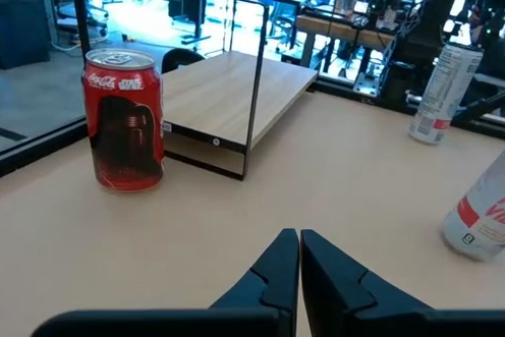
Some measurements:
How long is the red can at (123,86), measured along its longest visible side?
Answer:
About 0.125 metres.
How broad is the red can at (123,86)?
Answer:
Just about 0.060 metres.
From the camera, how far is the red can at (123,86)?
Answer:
Maybe 0.257 metres.
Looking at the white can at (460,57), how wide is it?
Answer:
Close to 0.056 metres.
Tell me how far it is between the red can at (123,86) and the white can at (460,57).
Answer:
Somewhere around 0.471 metres.
